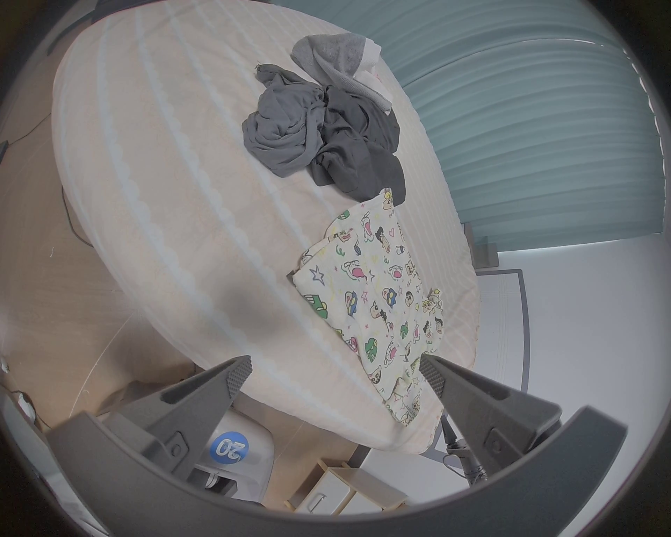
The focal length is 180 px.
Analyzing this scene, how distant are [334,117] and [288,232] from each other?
0.657ft

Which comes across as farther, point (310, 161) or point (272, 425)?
point (272, 425)

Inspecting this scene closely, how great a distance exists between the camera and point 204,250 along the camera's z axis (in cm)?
17.2

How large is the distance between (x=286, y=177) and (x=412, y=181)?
51.7 cm

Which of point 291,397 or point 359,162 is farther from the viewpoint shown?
point 359,162

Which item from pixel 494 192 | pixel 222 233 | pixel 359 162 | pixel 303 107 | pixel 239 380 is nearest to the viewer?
pixel 239 380

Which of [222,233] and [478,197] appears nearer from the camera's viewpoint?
[222,233]

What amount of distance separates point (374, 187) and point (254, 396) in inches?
16.59

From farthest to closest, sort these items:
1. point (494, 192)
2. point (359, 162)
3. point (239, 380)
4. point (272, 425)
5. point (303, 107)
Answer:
point (494, 192), point (272, 425), point (359, 162), point (303, 107), point (239, 380)

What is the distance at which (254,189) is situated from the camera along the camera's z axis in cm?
21.6

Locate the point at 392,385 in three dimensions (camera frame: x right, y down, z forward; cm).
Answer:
(13.8, 28.0, 38.0)

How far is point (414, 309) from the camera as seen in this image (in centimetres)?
48.8

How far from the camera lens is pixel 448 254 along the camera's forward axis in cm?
82.8

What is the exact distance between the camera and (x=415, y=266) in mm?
520

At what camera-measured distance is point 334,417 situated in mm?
283

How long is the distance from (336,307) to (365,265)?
111 mm

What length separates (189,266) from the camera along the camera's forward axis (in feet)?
0.526

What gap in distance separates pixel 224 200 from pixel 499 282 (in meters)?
1.844

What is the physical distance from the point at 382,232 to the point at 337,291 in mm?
215

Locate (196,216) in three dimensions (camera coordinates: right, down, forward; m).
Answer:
(-0.152, -0.058, 0.166)

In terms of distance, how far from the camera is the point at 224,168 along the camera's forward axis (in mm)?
188

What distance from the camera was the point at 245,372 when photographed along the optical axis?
0.267ft

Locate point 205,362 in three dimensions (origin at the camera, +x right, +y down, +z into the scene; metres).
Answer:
(-0.166, 0.120, 0.187)
